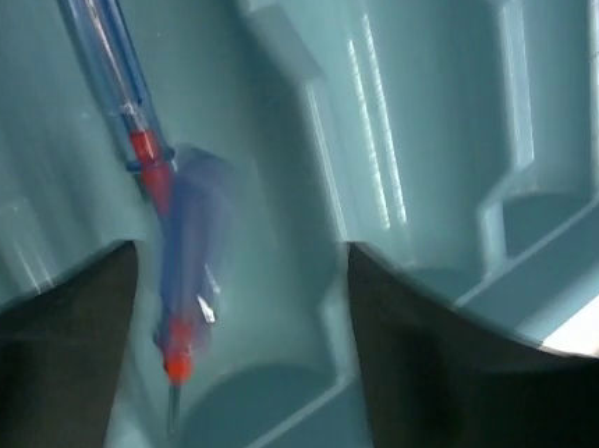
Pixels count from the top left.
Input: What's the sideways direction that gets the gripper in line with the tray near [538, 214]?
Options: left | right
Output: right
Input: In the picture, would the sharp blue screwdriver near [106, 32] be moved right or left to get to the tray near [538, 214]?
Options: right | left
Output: right
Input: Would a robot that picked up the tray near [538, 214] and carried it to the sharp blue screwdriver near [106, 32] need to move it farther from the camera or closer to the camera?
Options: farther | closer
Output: closer
